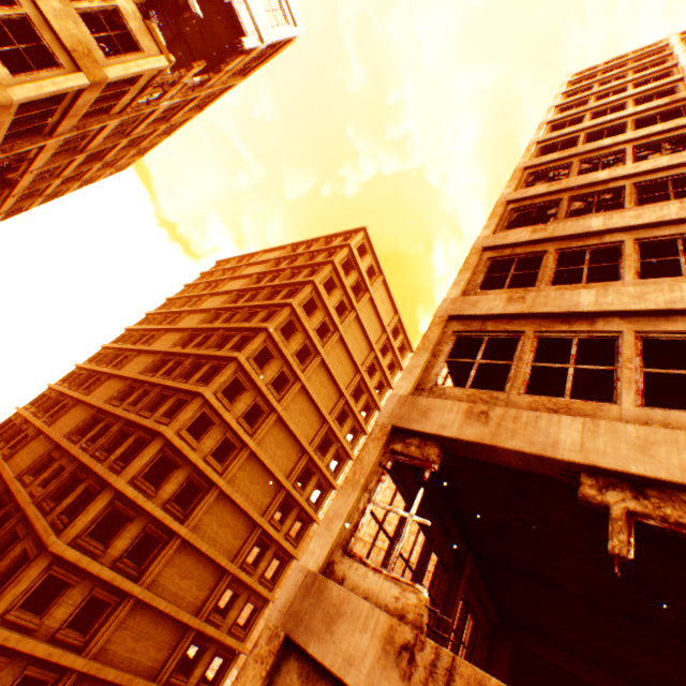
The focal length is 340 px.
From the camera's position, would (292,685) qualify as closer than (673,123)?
Yes

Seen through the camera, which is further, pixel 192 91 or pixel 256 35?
pixel 192 91

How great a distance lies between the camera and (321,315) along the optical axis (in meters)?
28.3

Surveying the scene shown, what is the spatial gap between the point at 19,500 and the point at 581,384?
26.6m

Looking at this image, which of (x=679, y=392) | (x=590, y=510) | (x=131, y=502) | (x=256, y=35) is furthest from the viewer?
(x=131, y=502)

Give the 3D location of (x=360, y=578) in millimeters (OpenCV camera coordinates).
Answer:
(215, 2854, 4160)

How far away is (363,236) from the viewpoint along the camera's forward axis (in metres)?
32.7

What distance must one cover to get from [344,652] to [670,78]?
2155 cm

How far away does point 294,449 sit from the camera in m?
26.3

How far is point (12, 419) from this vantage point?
31656 mm

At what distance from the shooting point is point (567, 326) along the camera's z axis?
19.5 feet

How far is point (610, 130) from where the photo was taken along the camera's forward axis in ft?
41.7

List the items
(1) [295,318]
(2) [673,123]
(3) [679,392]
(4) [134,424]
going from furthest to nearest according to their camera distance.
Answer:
(1) [295,318] → (4) [134,424] → (2) [673,123] → (3) [679,392]

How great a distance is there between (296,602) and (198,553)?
2045 centimetres

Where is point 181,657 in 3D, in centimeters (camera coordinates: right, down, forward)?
(-924, 1803, 1966)

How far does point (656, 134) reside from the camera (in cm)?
1041

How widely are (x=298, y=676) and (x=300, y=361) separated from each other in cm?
2510

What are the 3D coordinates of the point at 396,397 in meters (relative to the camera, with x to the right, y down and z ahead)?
(0.95, 0.96, 6.11)

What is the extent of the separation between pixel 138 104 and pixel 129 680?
28.3m

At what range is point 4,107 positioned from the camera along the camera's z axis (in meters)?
9.71

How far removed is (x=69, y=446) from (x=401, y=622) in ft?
83.4

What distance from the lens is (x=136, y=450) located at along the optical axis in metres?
26.7

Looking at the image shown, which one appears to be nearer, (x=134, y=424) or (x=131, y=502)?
(x=131, y=502)
